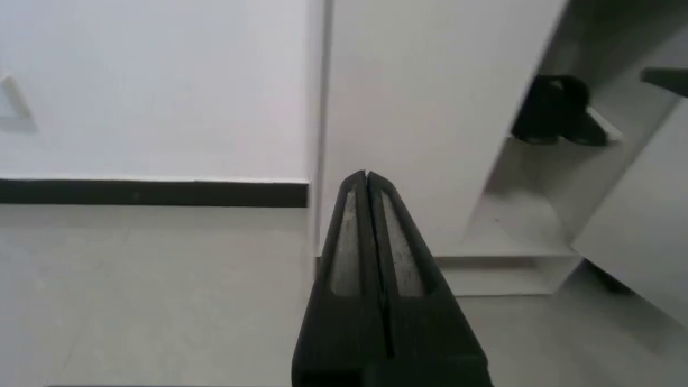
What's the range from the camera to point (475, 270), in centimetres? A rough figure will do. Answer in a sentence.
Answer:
In this image, the depth of point (475, 270) is roughly 63 cm.
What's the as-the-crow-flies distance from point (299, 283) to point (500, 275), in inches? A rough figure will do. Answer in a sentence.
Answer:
In the real scene, point (299, 283) and point (500, 275) are separated by 13 in, point to point.
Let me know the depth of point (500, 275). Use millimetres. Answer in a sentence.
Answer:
Seen from the camera, point (500, 275) lies at a depth of 631 mm.
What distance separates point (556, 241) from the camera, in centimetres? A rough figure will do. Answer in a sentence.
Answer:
Point (556, 241) sits 56 cm from the camera.
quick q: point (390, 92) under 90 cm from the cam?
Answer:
Yep
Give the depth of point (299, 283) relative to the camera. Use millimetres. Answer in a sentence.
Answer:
In this image, the depth of point (299, 283) is roughly 589 mm.
